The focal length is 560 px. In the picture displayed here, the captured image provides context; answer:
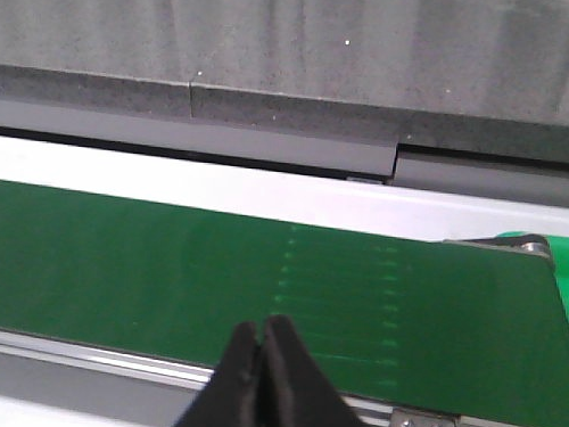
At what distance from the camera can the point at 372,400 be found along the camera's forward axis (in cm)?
31.8

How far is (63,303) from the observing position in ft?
1.178

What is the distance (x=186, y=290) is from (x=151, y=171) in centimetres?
27.7

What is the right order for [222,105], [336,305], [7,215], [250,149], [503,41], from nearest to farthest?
[336,305]
[7,215]
[222,105]
[250,149]
[503,41]

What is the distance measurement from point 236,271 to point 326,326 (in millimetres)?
76

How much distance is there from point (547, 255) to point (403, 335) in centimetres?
14.6

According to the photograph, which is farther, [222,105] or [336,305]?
[222,105]

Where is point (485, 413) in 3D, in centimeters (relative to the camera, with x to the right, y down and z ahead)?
(10.9, 10.9, 31.3)

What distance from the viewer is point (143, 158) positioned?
640 millimetres

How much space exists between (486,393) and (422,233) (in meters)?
0.243

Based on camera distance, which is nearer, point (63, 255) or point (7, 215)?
point (63, 255)

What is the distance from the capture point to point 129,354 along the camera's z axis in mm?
334

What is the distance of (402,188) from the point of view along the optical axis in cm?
61.8

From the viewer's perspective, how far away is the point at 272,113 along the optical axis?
581mm

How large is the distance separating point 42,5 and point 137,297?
0.569 m

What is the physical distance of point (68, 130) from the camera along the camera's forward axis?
650 mm

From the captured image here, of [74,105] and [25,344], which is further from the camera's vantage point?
[74,105]

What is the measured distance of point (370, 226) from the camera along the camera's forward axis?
0.560 meters

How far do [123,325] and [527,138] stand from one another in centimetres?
41.6

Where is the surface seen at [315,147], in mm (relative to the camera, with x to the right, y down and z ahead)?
(34, -72, 609)

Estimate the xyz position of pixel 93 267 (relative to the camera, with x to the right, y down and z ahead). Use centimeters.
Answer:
(-13.4, 3.8, 38.9)

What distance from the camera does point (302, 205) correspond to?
583 mm

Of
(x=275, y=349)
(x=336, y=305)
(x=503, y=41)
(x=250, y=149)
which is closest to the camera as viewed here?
(x=275, y=349)
